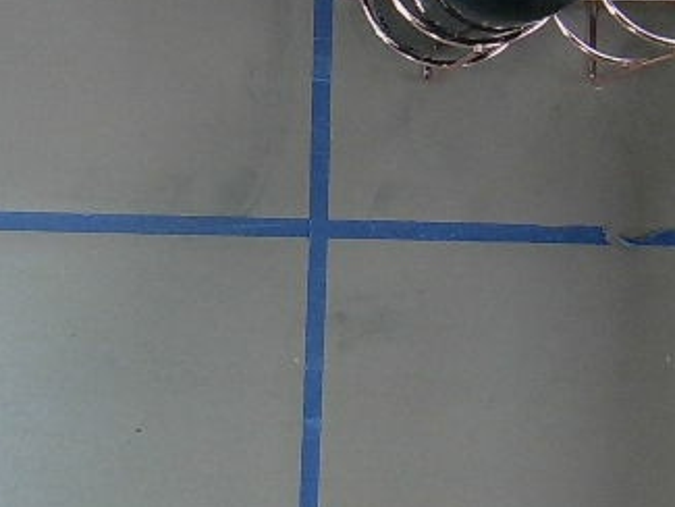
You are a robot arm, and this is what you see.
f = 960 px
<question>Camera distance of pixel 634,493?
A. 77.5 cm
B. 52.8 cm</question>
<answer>B.</answer>
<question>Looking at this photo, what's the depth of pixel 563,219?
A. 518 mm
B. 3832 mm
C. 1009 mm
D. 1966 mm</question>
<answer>A.</answer>
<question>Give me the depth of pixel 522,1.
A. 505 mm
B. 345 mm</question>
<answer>B.</answer>
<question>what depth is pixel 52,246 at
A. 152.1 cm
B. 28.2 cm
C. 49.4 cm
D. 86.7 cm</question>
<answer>C.</answer>
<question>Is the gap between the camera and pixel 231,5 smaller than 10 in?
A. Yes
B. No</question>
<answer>B.</answer>
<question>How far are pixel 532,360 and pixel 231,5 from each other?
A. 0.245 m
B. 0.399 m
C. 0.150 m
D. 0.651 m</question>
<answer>A.</answer>
